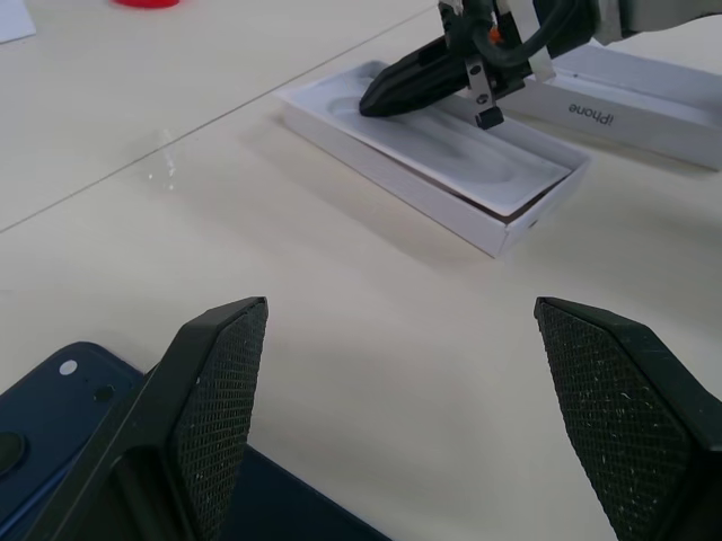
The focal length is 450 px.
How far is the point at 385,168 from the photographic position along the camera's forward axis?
0.816 ft

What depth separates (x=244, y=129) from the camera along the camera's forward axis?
29.7cm

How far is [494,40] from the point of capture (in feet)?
0.701

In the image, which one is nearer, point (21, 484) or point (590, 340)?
point (590, 340)

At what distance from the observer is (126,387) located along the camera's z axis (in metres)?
0.160

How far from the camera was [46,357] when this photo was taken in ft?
0.592

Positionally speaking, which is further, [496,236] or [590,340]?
[496,236]

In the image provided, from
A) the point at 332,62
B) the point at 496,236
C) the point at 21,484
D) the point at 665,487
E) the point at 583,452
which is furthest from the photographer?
the point at 332,62

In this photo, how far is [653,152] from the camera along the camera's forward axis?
0.296 meters

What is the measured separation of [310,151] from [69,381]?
183mm

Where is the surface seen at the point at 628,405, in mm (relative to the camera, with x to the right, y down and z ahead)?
(42, 21, 68)

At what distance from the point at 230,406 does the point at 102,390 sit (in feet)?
0.363

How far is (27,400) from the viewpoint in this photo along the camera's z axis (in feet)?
0.517

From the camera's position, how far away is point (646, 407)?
6.4 centimetres

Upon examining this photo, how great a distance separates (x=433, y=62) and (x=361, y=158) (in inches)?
2.62

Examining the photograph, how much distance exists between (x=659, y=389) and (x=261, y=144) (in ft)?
0.870

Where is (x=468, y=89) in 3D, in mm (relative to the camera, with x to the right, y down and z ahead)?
(67, -114, 275)

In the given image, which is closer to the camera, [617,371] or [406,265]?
[617,371]

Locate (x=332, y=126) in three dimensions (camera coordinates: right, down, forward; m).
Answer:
(-0.017, -0.087, 0.264)

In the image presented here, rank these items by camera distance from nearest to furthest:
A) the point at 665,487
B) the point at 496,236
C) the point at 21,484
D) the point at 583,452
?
the point at 665,487
the point at 583,452
the point at 21,484
the point at 496,236

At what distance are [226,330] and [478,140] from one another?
0.788 ft

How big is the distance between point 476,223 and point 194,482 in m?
0.186

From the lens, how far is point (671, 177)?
28.1 cm
